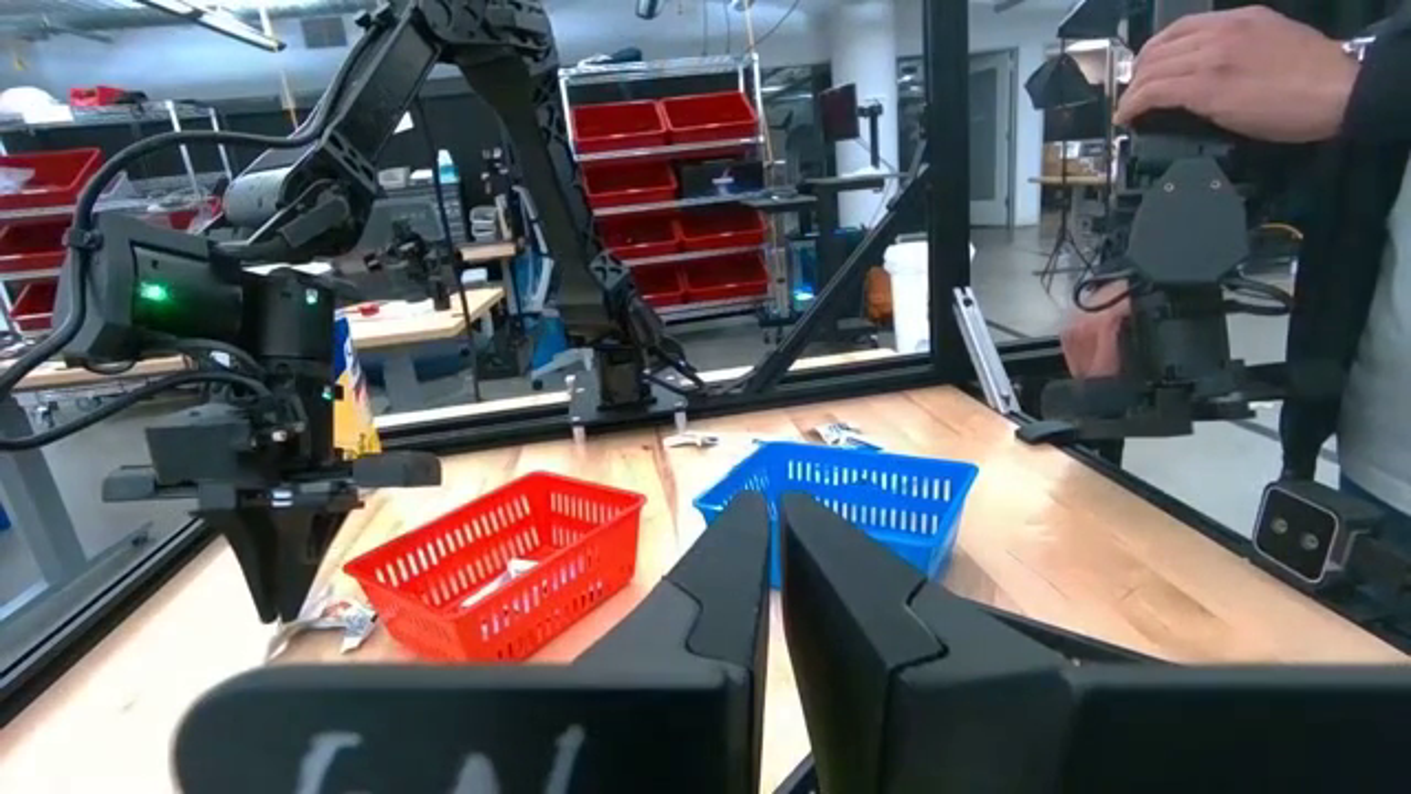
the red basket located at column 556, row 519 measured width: 157mm.
